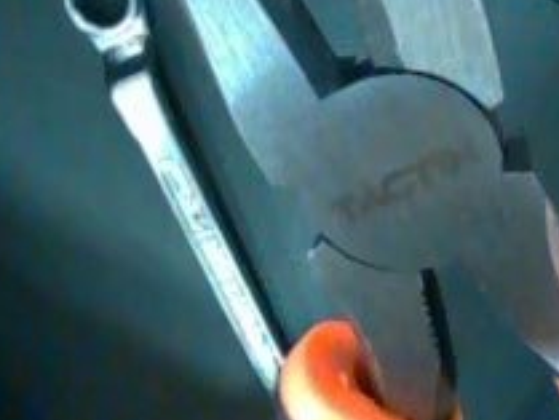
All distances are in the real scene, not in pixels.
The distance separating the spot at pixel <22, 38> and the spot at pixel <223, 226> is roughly 70 mm.
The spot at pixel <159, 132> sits 226 mm from the camera.
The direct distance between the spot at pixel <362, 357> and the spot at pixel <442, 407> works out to 9 mm.
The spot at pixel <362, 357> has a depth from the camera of 82 mm.
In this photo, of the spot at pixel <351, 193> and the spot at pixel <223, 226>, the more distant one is the spot at pixel <223, 226>.
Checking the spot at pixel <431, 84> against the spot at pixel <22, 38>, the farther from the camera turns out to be the spot at pixel <22, 38>.
